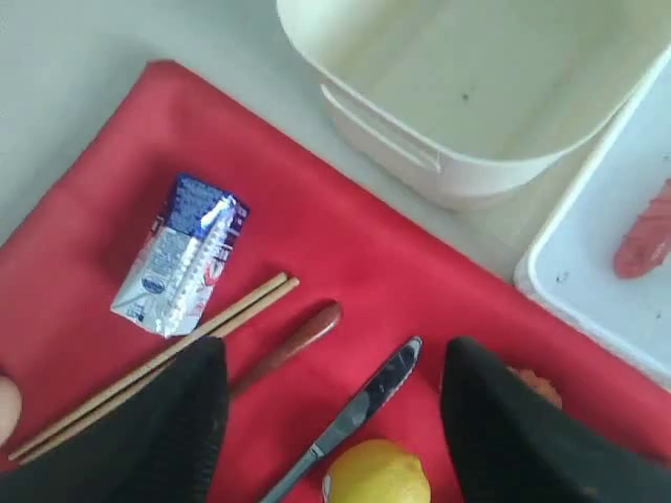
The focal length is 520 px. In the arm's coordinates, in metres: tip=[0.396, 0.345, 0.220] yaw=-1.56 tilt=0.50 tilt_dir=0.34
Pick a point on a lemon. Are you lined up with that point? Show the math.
Lemon: pixel (373, 472)
Going straight down, the gripper lands at: (387, 319)
Gap right in the image ≈ -0.006 m
Gap up in the image ≈ -0.083 m
Image right, in the arm's axes = (cos(yaw), sin(yaw)) = (cos(-1.56), sin(-1.56)) = (0.011, -1.000)
Image up, in the arm's axes = (-sin(yaw), cos(yaw)) = (1.000, 0.011)
Move = gap right * image right + gap up * image up = -0.006 * (0.011, -1.000) + (-0.083) * (1.000, 0.011) = (-0.083, 0.005) m
Target = tip + move = (0.396, 0.345) + (-0.083, 0.005) = (0.313, 0.350) m
Distance to move = sqrt((-0.083)^2 + 0.005^2) = 0.083 m
Lined up (within 0.02 m)? 0.083 >= 0.02, so no
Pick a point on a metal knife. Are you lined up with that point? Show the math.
Metal knife: pixel (390, 377)
Going straight down, the gripper lands at: (387, 319)
Gap right in the image ≈ 0.002 m
Gap up in the image ≈ -0.038 m
Image right, in the arm's axes = (cos(yaw), sin(yaw)) = (cos(-1.56), sin(-1.56)) = (0.011, -1.000)
Image up, in the arm's axes = (-sin(yaw), cos(yaw)) = (1.000, 0.011)
Move = gap right * image right + gap up * image up = 0.002 * (0.011, -1.000) + (-0.038) * (1.000, 0.011) = (-0.038, -0.002) m
Target = tip + move = (0.396, 0.345) + (-0.038, -0.002) = (0.358, 0.343) m
Distance to move = sqrt((-0.038)^2 + (-0.002)^2) = 0.038 m
Lined up (within 0.02 m)? 0.038 >= 0.02, so no
